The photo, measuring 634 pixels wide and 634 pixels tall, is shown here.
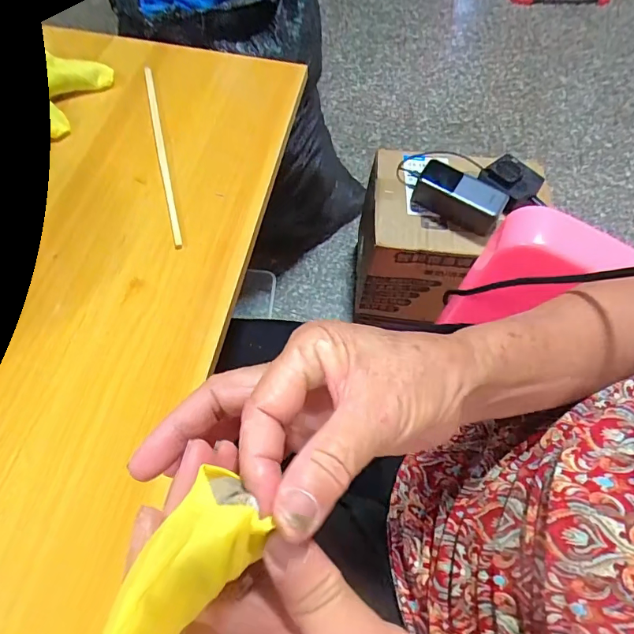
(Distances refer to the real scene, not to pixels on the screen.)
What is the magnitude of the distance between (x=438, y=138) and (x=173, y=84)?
0.93 meters

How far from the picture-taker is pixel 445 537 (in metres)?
0.28

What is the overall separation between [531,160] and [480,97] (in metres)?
0.28

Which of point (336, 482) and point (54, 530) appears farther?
point (54, 530)

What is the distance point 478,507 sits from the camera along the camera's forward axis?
279 millimetres

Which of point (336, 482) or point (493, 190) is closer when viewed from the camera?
point (336, 482)

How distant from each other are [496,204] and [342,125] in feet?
2.30

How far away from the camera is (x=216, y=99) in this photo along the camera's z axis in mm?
436

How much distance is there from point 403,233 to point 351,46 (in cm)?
107.2

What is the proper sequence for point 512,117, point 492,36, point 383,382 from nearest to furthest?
point 383,382 < point 512,117 < point 492,36

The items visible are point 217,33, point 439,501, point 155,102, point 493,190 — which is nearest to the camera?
point 439,501

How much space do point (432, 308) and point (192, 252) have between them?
58.3 cm

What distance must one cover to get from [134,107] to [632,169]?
1.20m

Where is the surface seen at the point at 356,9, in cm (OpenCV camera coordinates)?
(13.6, -107.0, 155.0)

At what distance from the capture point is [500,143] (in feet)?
3.91

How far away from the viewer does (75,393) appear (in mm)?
299

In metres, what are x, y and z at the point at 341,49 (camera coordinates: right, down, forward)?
(0.077, -0.856, 1.426)

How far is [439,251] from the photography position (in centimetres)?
67.9

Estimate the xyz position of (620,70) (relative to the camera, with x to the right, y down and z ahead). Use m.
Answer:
(0.899, -0.730, 1.322)

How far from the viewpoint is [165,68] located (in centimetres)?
45.5

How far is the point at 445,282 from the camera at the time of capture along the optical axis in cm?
75.2

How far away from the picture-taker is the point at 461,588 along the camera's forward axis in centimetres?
26.4

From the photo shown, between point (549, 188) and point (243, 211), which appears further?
point (549, 188)
